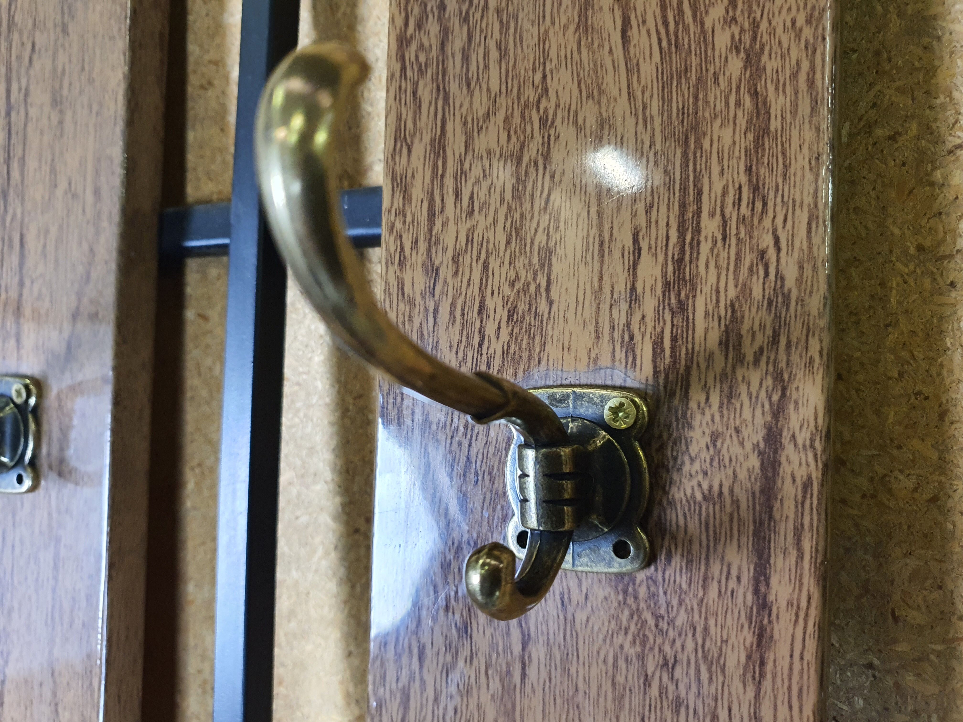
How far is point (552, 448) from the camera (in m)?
0.105
